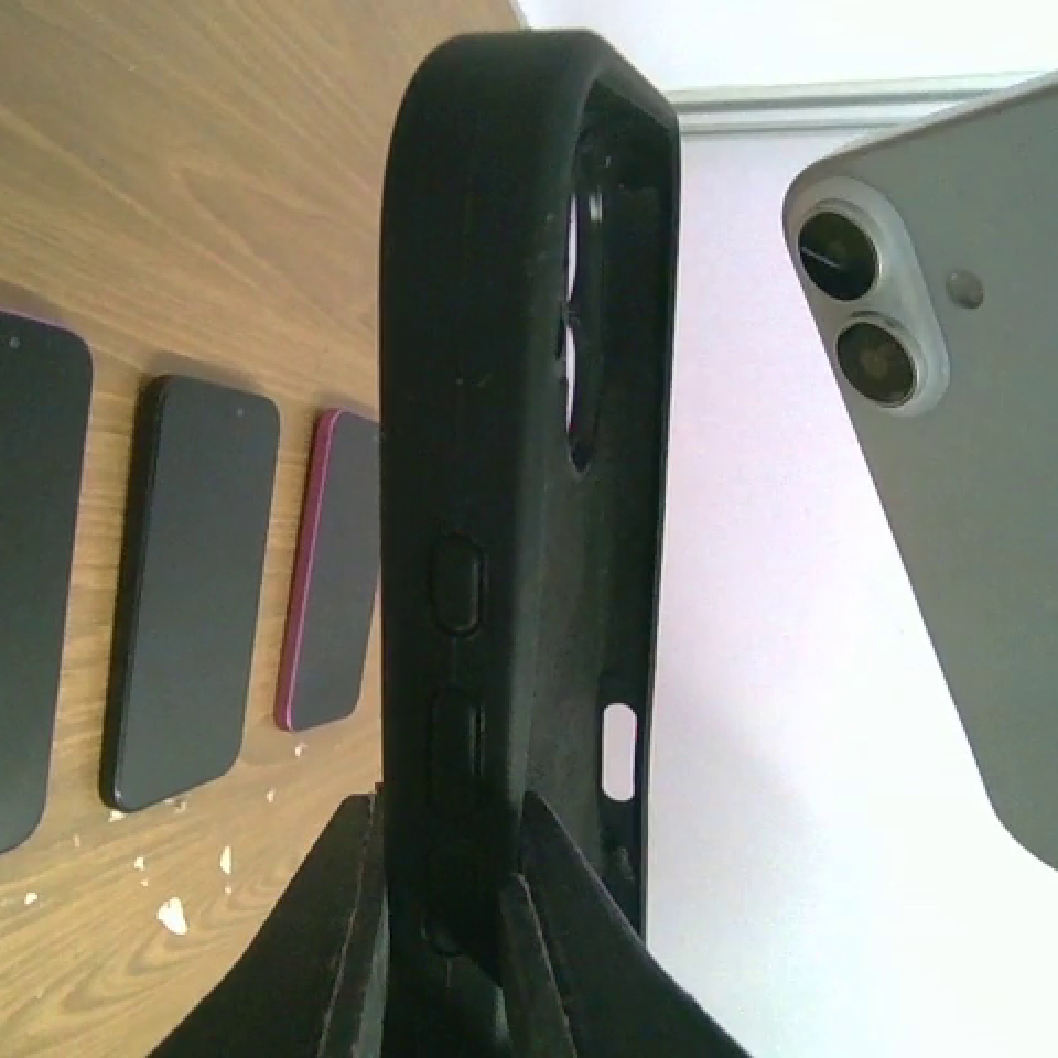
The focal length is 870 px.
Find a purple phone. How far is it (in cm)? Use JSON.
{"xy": [340, 530], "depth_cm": 39.8}
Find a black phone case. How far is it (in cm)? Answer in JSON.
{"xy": [521, 512], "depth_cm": 5.8}
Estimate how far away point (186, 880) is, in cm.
33.2
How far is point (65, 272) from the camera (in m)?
0.241
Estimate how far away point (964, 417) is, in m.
0.131
